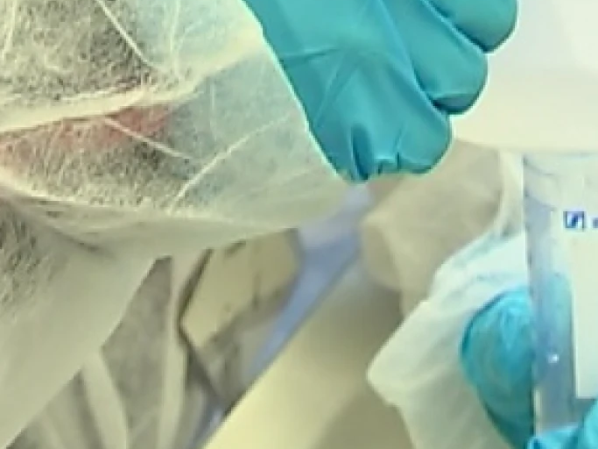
Question: What's the depth of the plastic test tube at column 581, row 274 in this frame?
Answer: 43 in

